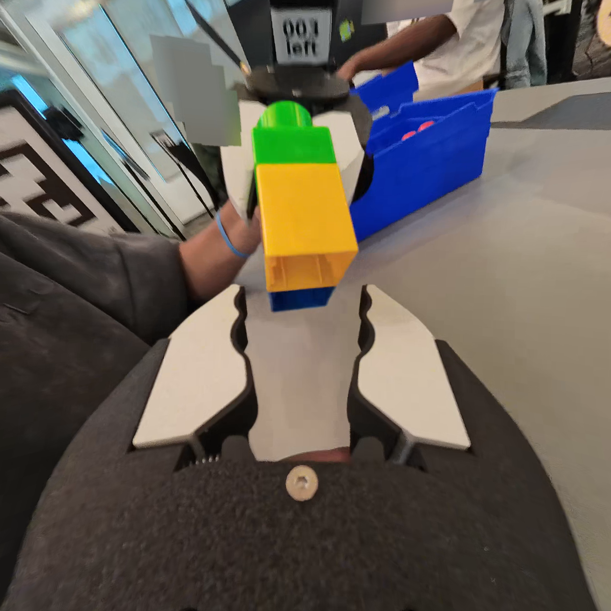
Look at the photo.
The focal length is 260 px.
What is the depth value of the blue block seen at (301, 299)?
The blue block seen at (301, 299) sits 126 millimeters from the camera.
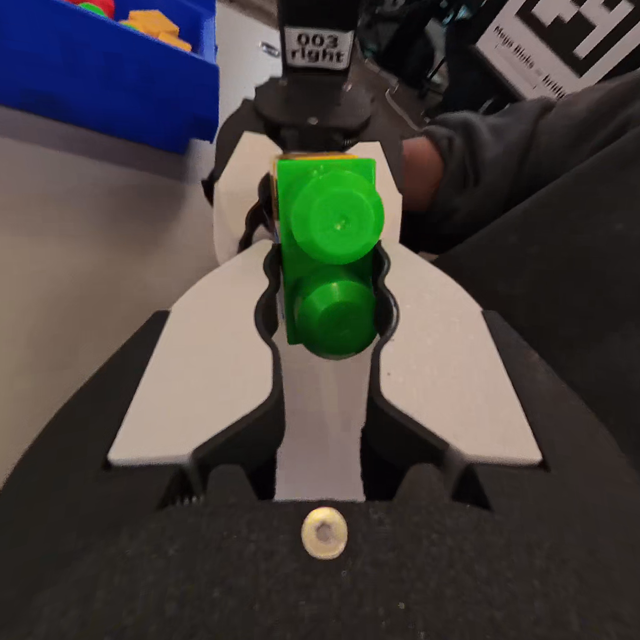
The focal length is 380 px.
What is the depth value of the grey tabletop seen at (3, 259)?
The grey tabletop seen at (3, 259) sits 232 millimeters from the camera.
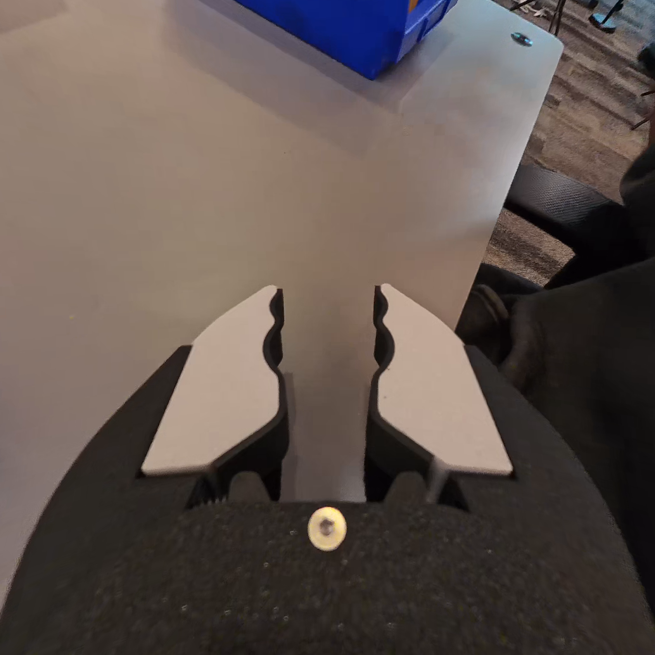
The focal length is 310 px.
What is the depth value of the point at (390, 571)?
The point at (390, 571) sits 46 millimeters from the camera.
